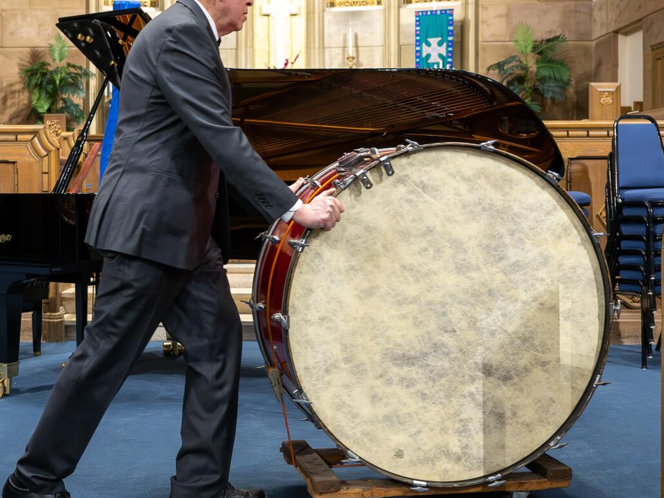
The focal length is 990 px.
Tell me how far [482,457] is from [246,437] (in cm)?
130

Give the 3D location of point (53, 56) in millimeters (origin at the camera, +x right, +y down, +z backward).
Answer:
(-3477, -2403, -12108)

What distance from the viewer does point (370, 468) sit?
2734 mm

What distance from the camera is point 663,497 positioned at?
2667mm

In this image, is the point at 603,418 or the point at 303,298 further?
the point at 603,418

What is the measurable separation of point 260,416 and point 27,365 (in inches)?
70.2

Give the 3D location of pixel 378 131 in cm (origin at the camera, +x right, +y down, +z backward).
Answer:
(18, -47, -394)

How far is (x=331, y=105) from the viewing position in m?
3.86

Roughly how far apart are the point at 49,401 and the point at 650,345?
12.7ft

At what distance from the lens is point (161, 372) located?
5.21 metres

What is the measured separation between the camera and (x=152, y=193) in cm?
263

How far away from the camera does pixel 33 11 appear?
1241 cm

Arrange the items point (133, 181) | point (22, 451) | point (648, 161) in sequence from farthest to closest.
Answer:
1. point (648, 161)
2. point (22, 451)
3. point (133, 181)

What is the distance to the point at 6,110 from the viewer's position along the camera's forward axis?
12.3m

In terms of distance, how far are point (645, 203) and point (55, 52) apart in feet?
28.8

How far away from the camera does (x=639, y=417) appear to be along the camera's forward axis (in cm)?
423

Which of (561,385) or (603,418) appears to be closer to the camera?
(561,385)

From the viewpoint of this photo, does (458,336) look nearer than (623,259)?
Yes

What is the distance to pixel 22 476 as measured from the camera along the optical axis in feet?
8.97

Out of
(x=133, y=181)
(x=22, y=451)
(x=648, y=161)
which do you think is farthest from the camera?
(x=648, y=161)

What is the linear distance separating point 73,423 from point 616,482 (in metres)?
1.74

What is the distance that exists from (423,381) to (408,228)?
16.3 inches

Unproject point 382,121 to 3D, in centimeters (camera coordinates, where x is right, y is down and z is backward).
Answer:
(20, -50, -389)
